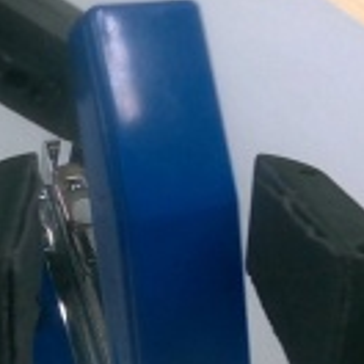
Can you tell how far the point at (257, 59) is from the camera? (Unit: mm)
293mm
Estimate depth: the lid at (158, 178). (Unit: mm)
101mm
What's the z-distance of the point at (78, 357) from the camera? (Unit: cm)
15.7cm
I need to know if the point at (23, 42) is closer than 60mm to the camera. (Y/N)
N
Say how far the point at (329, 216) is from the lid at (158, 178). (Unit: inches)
1.3in
